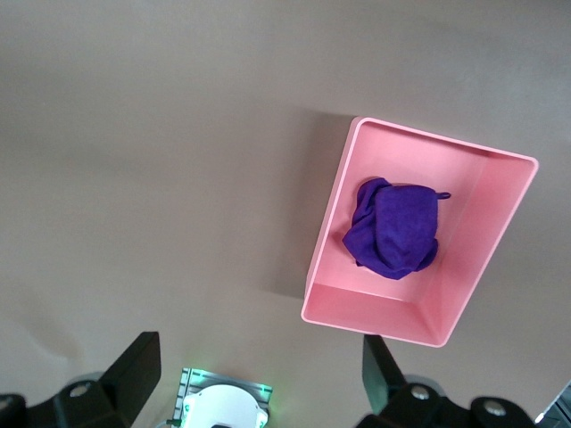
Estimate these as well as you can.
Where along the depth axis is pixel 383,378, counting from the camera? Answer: 4.5 inches.
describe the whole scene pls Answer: The camera looks down at a plain greyish surface with a pink, straight-sided bin lying at an angle on the right, casting a soft shadow to its left. A crumpled purple cloth with a small loop is inside the bin. Two black gripper fingers come in from the bottom, with a white rounded object on a greenish piece between them.
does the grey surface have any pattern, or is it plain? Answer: Plain, no printed pattern
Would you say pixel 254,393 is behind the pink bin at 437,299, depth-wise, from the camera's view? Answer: Yes.
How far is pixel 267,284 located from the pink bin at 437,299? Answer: 11.9 inches.
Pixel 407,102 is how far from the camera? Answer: 19.9 inches.
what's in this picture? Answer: A pink rectangular bin holding a bunched-up purple cloth sits on a smooth grey surface, with black gripper fingers at the bottom edge.
